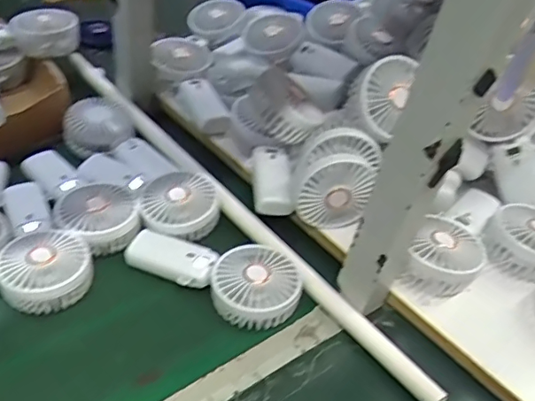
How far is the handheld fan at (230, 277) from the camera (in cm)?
55.4
